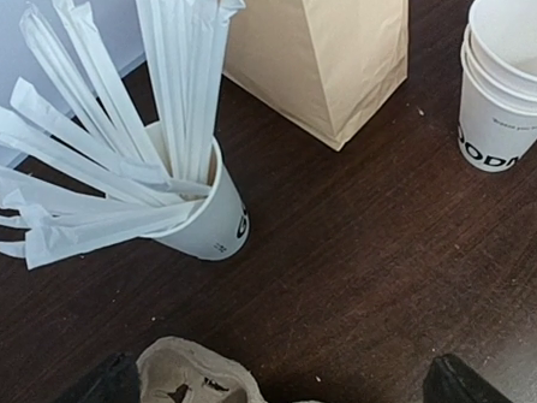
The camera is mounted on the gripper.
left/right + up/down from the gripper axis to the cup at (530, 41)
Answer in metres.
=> Right: 0.181 metres, up: 0.071 metres.
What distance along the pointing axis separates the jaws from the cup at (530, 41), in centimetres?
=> About 20.3 centimetres.
